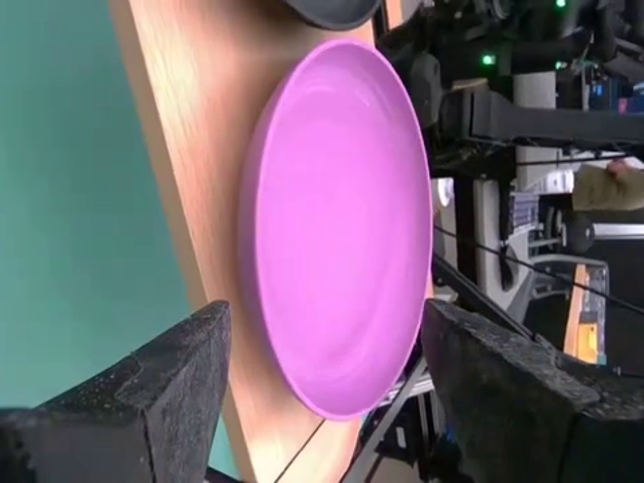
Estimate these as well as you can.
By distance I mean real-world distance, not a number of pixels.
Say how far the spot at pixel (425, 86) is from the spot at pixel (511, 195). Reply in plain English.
distance from the spot at pixel (425, 86) to the spot at pixel (511, 195) is roughly 71.1 centimeters
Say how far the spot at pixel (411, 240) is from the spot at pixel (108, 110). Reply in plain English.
distance from the spot at pixel (411, 240) to the spot at pixel (108, 110) is roughly 22.8 centimeters
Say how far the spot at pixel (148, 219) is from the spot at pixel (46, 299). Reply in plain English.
distance from the spot at pixel (148, 219) to the spot at pixel (46, 299) is roughly 8.9 centimeters
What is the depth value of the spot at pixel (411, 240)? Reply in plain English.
From the lens, the spot at pixel (411, 240) is about 31.6 centimeters away.
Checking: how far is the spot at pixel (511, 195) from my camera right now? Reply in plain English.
The camera sees the spot at pixel (511, 195) at a depth of 101.8 centimeters.
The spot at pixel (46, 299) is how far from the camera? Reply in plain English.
The z-distance from the camera to the spot at pixel (46, 299) is 24.9 centimeters.
